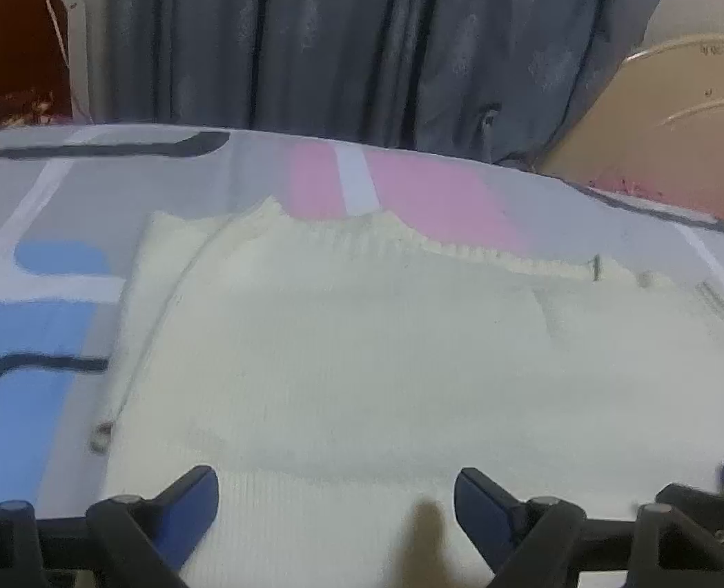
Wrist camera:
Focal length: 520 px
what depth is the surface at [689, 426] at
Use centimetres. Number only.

22.6

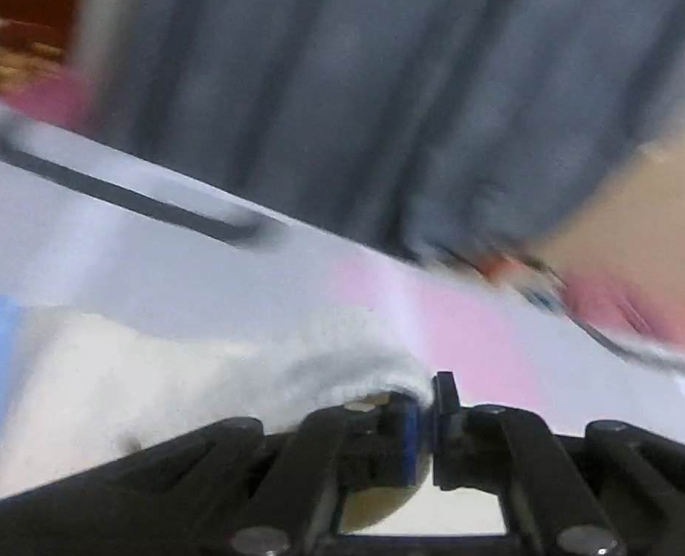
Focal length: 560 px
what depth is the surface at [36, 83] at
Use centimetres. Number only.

105.5

